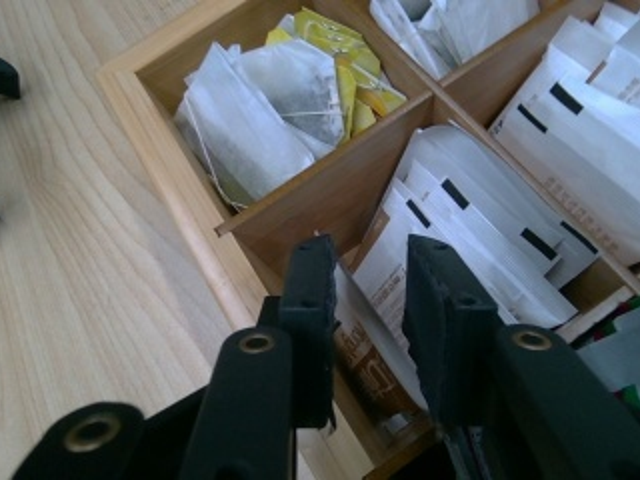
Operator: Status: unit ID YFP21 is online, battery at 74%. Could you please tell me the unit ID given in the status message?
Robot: The unit ID is YFP21.
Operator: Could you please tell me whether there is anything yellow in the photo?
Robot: Yes, there are yellow packets in the photo.
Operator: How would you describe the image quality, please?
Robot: Slightly soft and low-resolution.
Operator: whether the spot at (617, 409) is farther from the viewer than the spot at (295, 331)
Write 1 for yes and 0 for no.
Robot: 0
Operator: Find the distance between the spot at (87, 53) and the camera. Answer in mm. Answer in a sentence.
Robot: The z-distance from the camera to the spot at (87, 53) is 262 mm.
Operator: Give me the range from the camera to the spot at (503, 209). Answer in mm. Answer in a sentence.
Robot: Measured from the camera, the spot at (503, 209) is 111 mm away.
Operator: Which one's nearer, the spot at (53, 69) or the white tea packet @ (381, 271)? Answer in a sentence.
Robot: Comparing the spot at (53, 69) and the white tea packet @ (381, 271), the smaller distance from the camera belongs to the white tea packet @ (381, 271).
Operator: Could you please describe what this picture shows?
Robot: A black two-fingered gripper is reaching into a divided wooden box that holds tea bags and paper packets, on a light wood-grain surface.
